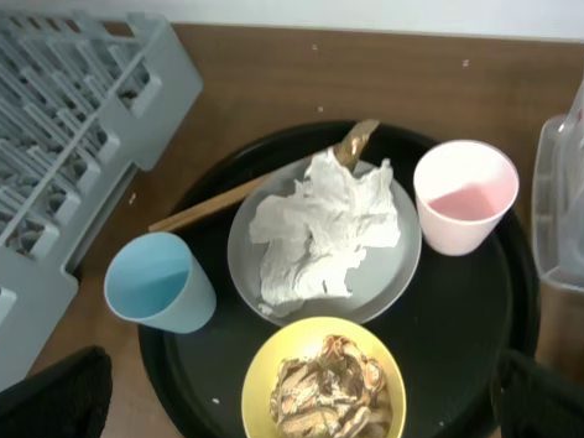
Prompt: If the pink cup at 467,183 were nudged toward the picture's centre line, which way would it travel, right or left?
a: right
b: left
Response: b

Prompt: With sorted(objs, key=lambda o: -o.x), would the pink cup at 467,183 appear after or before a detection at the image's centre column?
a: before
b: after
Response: a

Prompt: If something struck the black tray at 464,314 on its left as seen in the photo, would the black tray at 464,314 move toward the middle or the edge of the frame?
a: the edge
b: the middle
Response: a

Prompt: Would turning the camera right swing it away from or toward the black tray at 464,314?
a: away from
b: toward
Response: b

